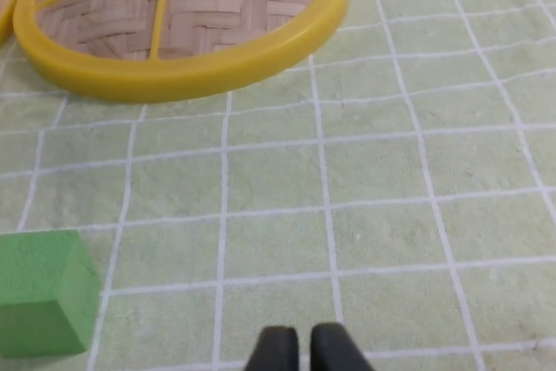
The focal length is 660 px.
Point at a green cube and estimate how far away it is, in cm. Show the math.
Location: (32, 303)
Edges: (29, 233), (38, 356)
Size in the image = sqrt((38 - 29)^2 + (356 - 233)^2) = 123 px
Actual size ≈ 4.8 cm
Depth = focal length * actual size / size in the image = 660 * 4.8 / 123 = 25.8 cm
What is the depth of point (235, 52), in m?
0.374
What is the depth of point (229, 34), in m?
0.383
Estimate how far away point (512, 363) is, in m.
0.237
